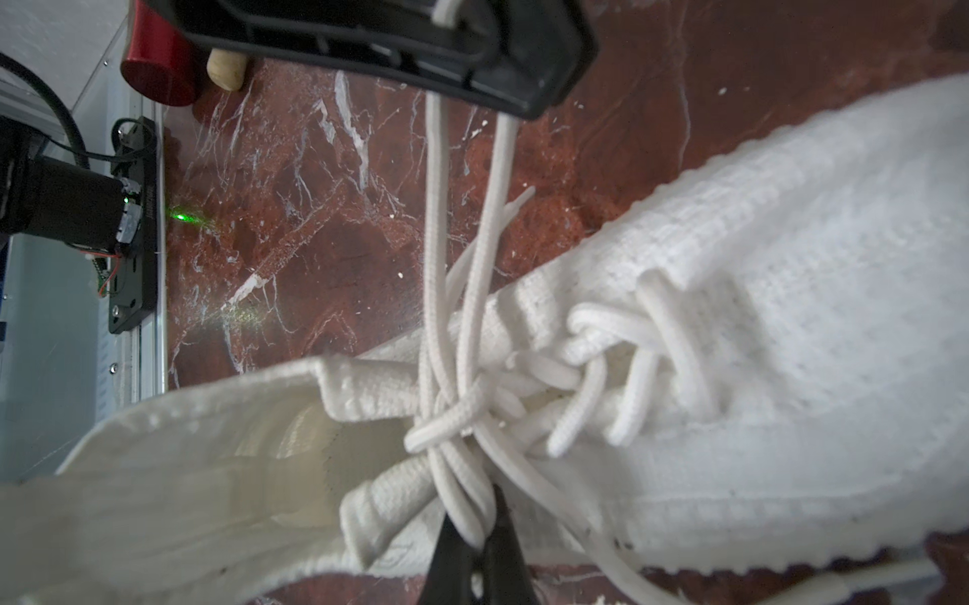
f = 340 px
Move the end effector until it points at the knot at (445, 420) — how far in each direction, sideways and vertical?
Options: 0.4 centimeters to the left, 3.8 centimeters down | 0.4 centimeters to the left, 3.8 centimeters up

0.4 centimeters to the left, 3.8 centimeters up

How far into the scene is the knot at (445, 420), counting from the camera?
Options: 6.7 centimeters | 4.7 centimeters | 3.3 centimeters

6.7 centimeters

